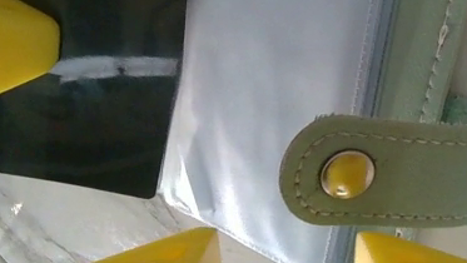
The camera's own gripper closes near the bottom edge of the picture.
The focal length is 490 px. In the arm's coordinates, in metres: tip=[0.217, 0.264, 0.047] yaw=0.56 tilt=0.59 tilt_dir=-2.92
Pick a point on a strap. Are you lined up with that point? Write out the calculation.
Strap: pixel (398, 170)
Going straight down, the gripper lands at: (368, 176)
Offset right in the image ≈ 0.016 m
Offset up in the image ≈ 0.017 m
Image right, in the arm's axes = (cos(yaw), sin(yaw)) = (cos(0.56), sin(0.56)) = (0.847, 0.531)
Image up, in the arm's axes = (-sin(yaw), cos(yaw)) = (-0.531, 0.847)
Move = offset right × image right + offset up × image up = 0.016 × (0.847, 0.531) + 0.017 × (-0.531, 0.847) = (0.005, 0.023) m
Target = tip + move = (0.217, 0.264) + (0.005, 0.023) = (0.222, 0.287) m
Distance to move = √(0.005² + 0.023²) = 0.024 m
Lined up (within 0.02 m)? 0.024 ≥ 0.02, so no
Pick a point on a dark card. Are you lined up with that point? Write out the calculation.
Dark card: pixel (117, 61)
Going straight down, the gripper lands at: (368, 176)
Offset right in the image ≈ -0.068 m
Offset up in the image ≈ 0.025 m
Image right, in the arm's axes = (cos(yaw), sin(yaw)) = (cos(0.56), sin(0.56)) = (0.847, 0.531)
Image up, in the arm's axes = (-sin(yaw), cos(yaw)) = (-0.531, 0.847)
Move = offset right × image right + offset up × image up = -0.068 × (0.847, 0.531) + 0.025 × (-0.531, 0.847) = (-0.071, -0.015) m
Target = tip + move = (0.217, 0.264) + (-0.071, -0.015) = (0.146, 0.249) m
Distance to move = √((-0.071)² + (-0.015)²) = 0.073 m
Lined up (within 0.02 m)? 0.073 ≥ 0.02, so no
